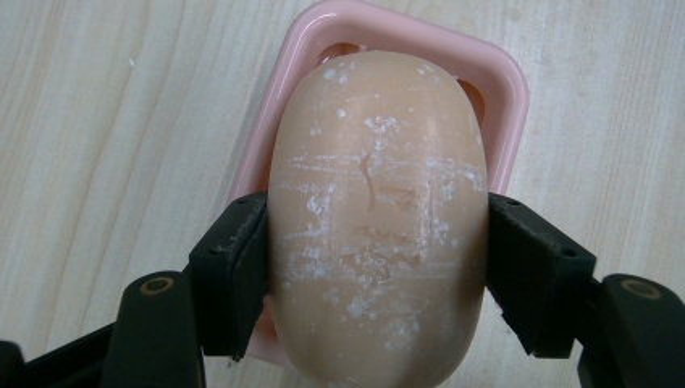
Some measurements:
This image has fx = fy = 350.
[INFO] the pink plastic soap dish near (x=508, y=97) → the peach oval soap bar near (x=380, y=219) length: 0.077 m
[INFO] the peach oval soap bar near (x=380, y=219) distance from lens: 0.073 m
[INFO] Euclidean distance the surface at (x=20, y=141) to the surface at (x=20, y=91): 0.021 m
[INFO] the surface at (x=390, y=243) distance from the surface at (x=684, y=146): 0.160 m
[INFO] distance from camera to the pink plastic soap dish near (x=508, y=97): 0.119 m
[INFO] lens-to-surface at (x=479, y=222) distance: 0.080 m
